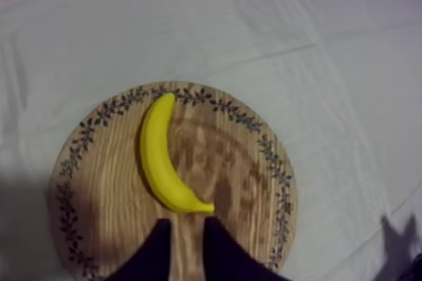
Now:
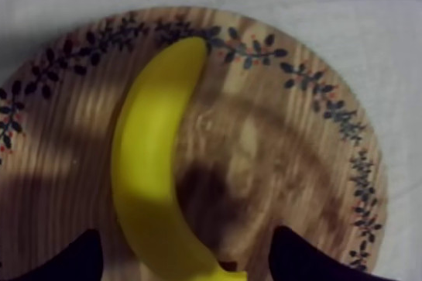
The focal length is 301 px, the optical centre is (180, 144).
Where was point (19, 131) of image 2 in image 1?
[92, 142]
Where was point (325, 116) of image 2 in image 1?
[237, 121]
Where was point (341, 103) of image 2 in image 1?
[245, 114]
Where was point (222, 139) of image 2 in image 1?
[188, 140]
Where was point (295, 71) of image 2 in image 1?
[217, 103]
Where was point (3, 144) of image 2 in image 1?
[83, 149]
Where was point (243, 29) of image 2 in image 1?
[189, 88]
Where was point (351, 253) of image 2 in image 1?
[277, 194]
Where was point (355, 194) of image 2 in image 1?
[266, 159]
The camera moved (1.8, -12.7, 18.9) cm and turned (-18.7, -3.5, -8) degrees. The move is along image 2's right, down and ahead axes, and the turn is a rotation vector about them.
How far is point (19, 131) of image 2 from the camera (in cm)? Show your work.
In image 1: (92, 142)
Lens distortion: too large to triangulate
Depth by eye ≈ 16.3 cm
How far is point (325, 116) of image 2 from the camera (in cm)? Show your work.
In image 1: (237, 121)
Lens distortion: too large to triangulate
Depth by eye ≈ 18.4 cm
